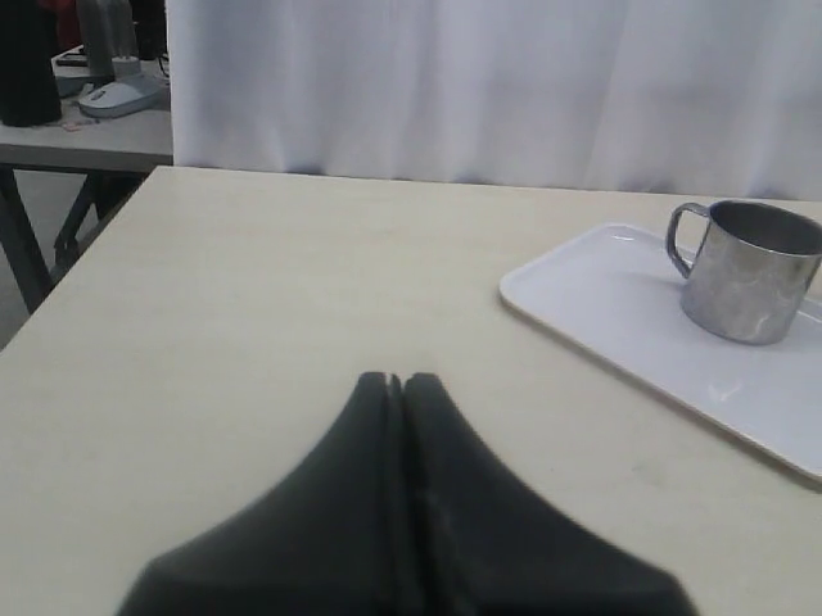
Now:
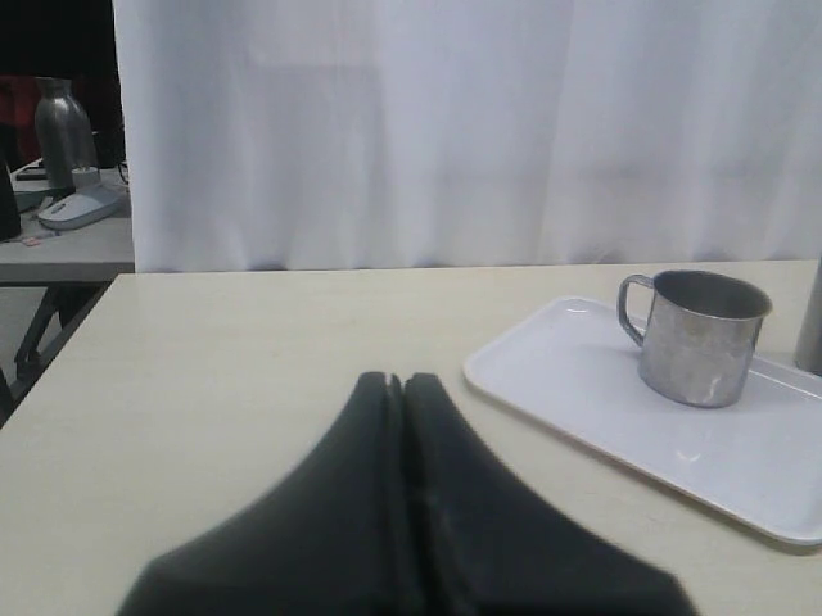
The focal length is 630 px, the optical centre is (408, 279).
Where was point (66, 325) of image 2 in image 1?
[102, 218]
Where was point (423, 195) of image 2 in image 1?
[471, 105]
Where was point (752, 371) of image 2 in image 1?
[800, 312]
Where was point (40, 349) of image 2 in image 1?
[78, 238]
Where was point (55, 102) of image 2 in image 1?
out of view
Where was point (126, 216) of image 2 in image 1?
[166, 109]
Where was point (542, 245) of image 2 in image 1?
[591, 168]
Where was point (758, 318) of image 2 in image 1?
[817, 257]
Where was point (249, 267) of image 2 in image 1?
[287, 169]
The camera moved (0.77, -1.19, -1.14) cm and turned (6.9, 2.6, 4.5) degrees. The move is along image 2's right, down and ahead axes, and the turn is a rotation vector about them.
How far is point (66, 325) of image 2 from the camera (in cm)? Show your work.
In image 1: (102, 218)
Lens distortion: small
Without the rotation = (102, 218) rotated by (-6.9, -2.6, -4.5) degrees = (66, 319)
Parallax in y = 319 − 325 = -6 px, too small to triangulate
Estimated depth ≈ 98.5 cm
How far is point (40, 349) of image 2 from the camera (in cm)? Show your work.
In image 1: (78, 238)
Lens distortion: small
Without the rotation = (78, 238) rotated by (-6.9, -2.6, -4.5) degrees = (41, 342)
Parallax in y = 342 − 349 = -7 px, too small to triangulate
Estimated depth ≈ 98.7 cm
